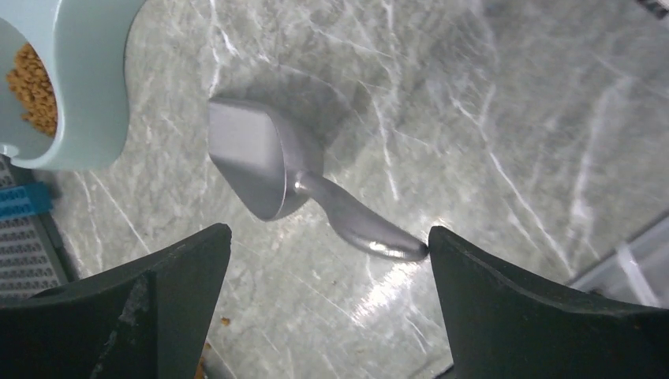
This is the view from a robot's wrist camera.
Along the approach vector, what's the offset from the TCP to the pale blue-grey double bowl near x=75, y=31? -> 18.1 centimetres
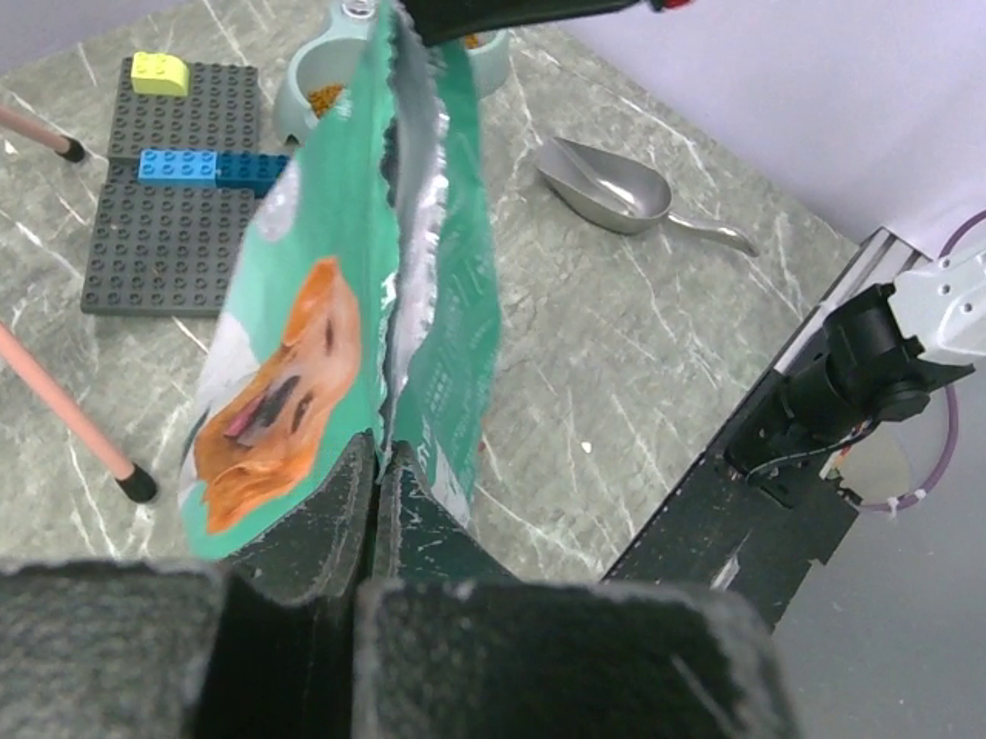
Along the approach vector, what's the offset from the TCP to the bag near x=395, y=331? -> 2.3 centimetres
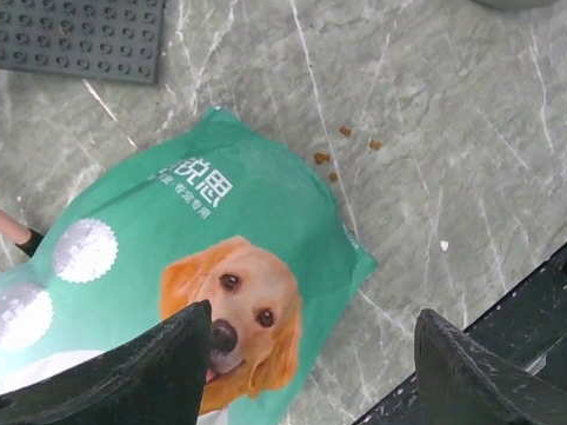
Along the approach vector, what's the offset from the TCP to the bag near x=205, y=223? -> 15.1 centimetres
